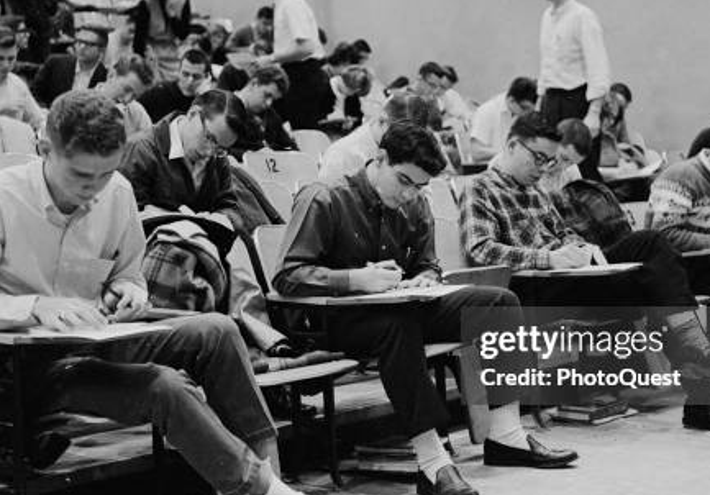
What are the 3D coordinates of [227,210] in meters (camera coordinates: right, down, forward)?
(-0.47, -0.13, 4.36)

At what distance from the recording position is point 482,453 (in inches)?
170

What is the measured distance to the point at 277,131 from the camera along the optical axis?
628 cm

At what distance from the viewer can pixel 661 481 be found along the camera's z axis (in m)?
3.96

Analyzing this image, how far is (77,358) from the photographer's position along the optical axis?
302 centimetres

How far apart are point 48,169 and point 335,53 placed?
5255mm

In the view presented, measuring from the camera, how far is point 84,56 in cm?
666

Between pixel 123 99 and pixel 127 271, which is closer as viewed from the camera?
pixel 127 271

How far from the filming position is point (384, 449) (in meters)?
4.14

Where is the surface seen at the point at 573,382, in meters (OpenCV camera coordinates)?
(0.74, 0.46, 4.05)

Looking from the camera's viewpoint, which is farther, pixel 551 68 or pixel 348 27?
pixel 348 27

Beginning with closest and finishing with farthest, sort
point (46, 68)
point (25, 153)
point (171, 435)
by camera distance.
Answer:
point (171, 435) < point (25, 153) < point (46, 68)

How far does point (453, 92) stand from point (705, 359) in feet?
16.0

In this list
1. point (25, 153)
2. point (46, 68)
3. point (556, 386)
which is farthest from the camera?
point (46, 68)

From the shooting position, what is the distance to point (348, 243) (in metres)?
3.90

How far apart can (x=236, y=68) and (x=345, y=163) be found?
1193 millimetres

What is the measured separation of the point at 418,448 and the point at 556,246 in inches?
58.7

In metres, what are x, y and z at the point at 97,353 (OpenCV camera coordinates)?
(-0.66, 0.27, 3.09)

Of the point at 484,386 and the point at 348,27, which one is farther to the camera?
the point at 348,27

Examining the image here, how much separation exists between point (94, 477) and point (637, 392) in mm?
2371

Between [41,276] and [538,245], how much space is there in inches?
94.9

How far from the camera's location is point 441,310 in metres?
4.09

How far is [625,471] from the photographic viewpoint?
13.4 feet
